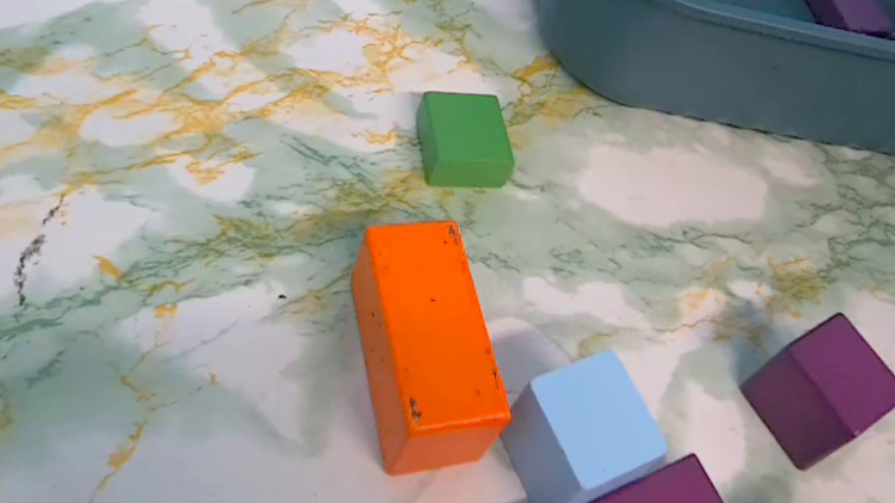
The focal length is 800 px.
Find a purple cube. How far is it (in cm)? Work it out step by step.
Position in the image: (821, 390)
Edges: (769, 429), (874, 352)
Apparent size = √((874 − 769)² + (429 − 352)²) = 130 px
Real size ≈ 3.9 cm
Depth = focal length × real size ÷ apparent size = 800 × 3.9 ÷ 130 = 24.0 cm
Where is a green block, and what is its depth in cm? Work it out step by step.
Position in the image: (463, 127)
Edges: (465, 94), (465, 186)
Apparent size = 186 − 94 = 92 px
Real size ≈ 3.3 cm
Depth = focal length × real size ÷ apparent size = 800 × 3.3 ÷ 92 = 28.7 cm
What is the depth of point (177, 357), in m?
0.228
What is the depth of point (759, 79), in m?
0.313
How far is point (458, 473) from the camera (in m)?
0.229
